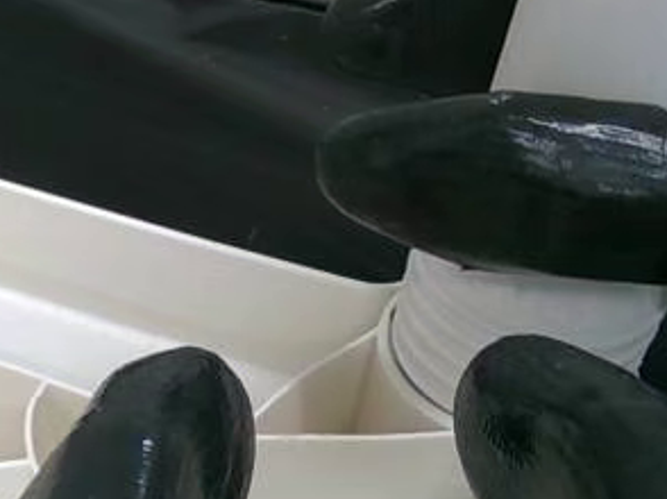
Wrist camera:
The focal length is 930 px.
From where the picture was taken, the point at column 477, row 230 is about 16.0 centimeters away.
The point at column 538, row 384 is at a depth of 8.3 centimeters.
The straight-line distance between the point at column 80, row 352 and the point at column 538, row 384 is 16.3 centimeters.
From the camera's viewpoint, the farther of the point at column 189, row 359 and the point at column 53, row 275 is the point at column 53, row 275.
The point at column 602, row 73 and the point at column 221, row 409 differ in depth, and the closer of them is the point at column 221, row 409.
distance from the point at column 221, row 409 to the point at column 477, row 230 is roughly 8.2 centimeters
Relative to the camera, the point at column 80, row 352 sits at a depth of 22.4 centimeters.
